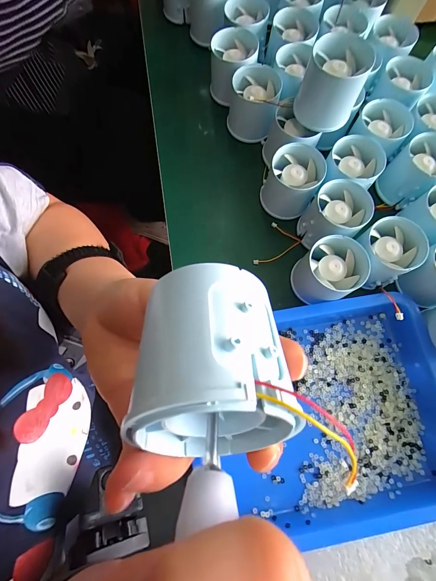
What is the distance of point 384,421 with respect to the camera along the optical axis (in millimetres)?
247

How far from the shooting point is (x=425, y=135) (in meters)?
0.276

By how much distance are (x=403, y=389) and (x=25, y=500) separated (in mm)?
295

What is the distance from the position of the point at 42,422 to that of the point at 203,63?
0.441 meters

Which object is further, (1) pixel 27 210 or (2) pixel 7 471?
(1) pixel 27 210

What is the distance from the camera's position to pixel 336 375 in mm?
257

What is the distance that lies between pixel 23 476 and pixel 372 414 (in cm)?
26.3

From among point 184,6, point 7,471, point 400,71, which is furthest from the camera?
point 184,6

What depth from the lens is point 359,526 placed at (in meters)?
0.207

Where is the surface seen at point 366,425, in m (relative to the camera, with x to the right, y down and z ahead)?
(0.130, 0.118, 0.245)

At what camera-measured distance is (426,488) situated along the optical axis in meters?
0.228

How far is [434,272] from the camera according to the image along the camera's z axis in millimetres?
256

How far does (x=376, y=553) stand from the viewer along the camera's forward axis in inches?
8.08

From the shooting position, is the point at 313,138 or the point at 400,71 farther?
the point at 400,71

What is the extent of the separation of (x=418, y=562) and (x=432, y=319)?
7.31 inches

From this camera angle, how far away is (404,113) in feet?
0.989

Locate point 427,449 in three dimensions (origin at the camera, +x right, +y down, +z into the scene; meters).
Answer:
(0.182, 0.139, 0.244)

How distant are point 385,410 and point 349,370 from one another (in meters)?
0.045

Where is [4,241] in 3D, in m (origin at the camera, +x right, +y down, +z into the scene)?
(-0.175, -0.040, 0.230)

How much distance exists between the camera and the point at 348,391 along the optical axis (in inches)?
9.96

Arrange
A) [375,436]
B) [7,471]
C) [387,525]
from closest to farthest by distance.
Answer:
[7,471], [387,525], [375,436]

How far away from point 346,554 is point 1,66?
0.556m
